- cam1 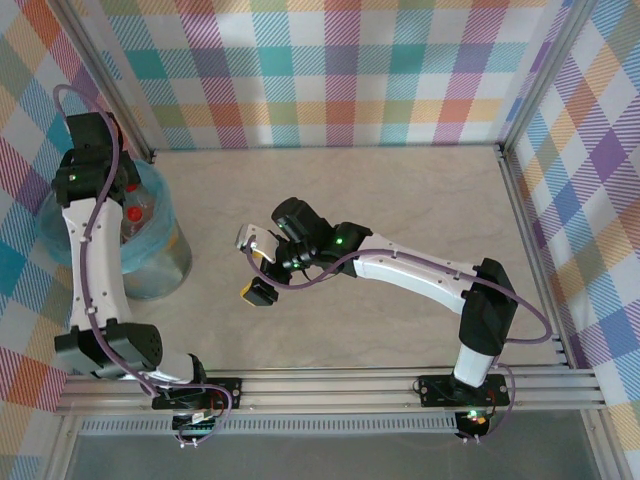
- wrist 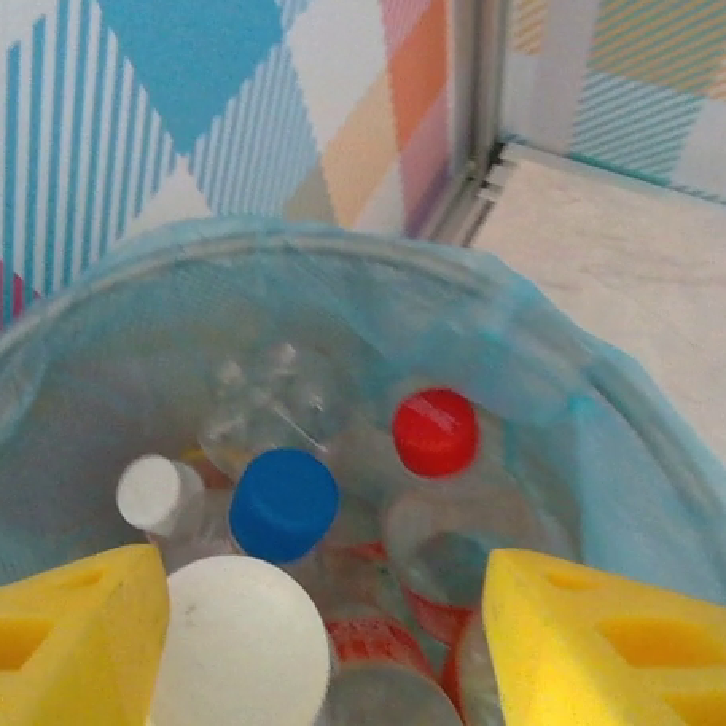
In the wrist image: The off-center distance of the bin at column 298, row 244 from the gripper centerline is 0.3 inches left.
